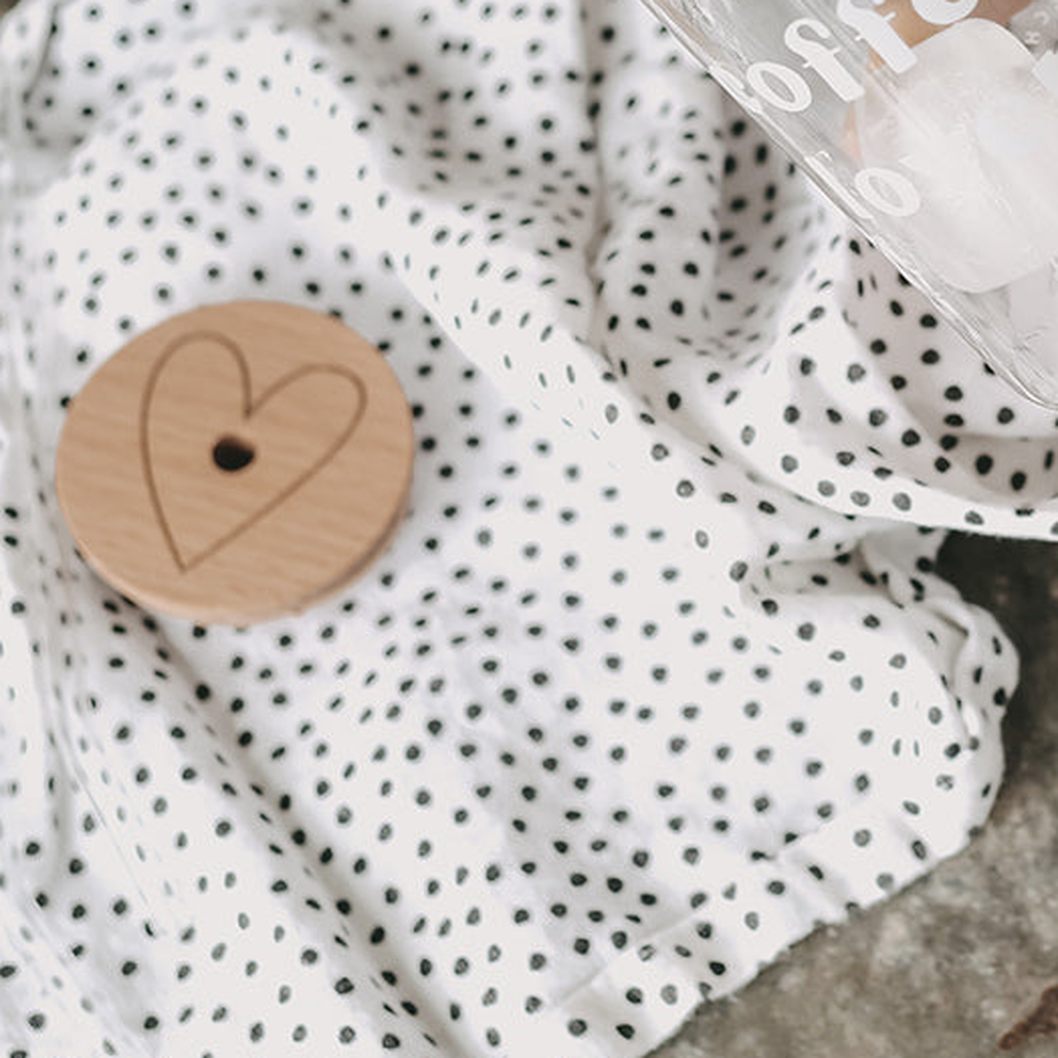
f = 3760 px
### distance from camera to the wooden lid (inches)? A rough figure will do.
Approximately 29 inches

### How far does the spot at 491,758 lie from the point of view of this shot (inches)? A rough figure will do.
Approximately 27 inches

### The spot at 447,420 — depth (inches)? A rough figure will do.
Approximately 29 inches

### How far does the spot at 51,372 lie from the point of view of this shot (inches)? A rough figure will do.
Approximately 30 inches

